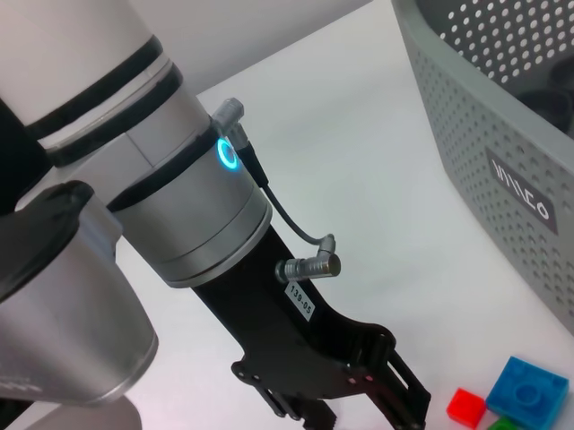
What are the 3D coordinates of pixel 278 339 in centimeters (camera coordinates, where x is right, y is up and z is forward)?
(-0.6, -5.3, 24.0)

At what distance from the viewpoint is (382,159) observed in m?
0.474

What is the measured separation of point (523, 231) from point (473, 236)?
0.094 metres

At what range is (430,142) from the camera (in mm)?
462

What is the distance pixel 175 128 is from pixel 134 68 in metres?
0.024

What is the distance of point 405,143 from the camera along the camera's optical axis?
1.555ft

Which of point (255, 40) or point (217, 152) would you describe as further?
point (255, 40)

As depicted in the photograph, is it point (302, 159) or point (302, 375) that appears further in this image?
point (302, 159)

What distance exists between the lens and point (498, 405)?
0.942 ft

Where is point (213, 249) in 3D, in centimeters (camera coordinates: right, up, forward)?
(-3.0, -1.2, 20.9)

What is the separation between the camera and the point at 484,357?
0.318 meters

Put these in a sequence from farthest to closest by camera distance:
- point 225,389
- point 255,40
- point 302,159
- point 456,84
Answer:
point 255,40 → point 302,159 → point 225,389 → point 456,84

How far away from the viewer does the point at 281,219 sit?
0.477m

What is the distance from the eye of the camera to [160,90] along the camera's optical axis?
0.611 ft

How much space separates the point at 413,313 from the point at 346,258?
2.94 inches

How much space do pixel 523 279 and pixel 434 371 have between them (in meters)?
0.080

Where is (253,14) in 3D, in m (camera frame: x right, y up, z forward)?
(-0.050, 0.258, 0.692)

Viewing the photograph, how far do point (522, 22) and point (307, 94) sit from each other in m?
0.246

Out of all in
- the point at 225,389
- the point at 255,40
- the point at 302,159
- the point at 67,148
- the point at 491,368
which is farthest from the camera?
the point at 255,40

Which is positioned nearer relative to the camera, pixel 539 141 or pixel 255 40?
pixel 539 141

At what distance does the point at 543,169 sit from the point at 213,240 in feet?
0.431

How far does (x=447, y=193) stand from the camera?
0.414m

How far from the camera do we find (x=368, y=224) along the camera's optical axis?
0.428 meters
